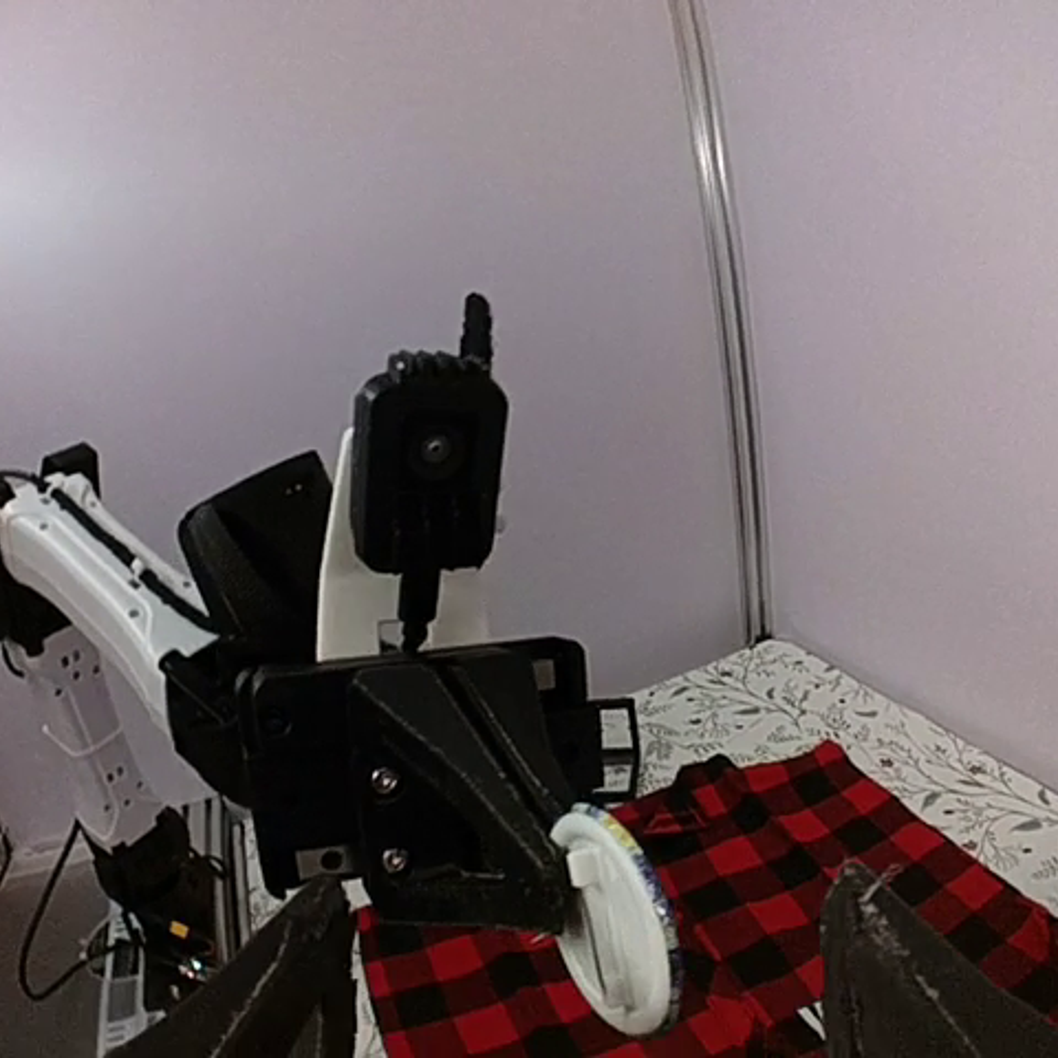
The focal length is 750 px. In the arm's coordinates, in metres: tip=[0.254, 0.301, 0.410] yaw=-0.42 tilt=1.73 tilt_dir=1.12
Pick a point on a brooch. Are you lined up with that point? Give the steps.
Brooch: at (622, 922)
Where the gripper would land, going straight down: (606, 988)
Gap right in the picture: about 0.004 m
Gap up in the picture: about 0.005 m
Picture right, in the arm's axes = (cos(yaw), sin(yaw)) = (cos(-0.42), sin(-0.42)) = (0.913, -0.408)
Picture up, in the arm's axes = (-sin(yaw), cos(yaw)) = (0.408, 0.913)
Move = gap right * picture right + gap up * picture up = 0.004 * (0.913, -0.408) + 0.005 * (0.408, 0.913) = (0.006, 0.003) m
Target = tip + move = (0.254, 0.301) + (0.006, 0.003) = (0.260, 0.304) m
Distance to move = sqrt(0.006^2 + 0.003^2) = 0.007 m
Lined up (within 0.02 m)? 0.007 < 0.02, so yes
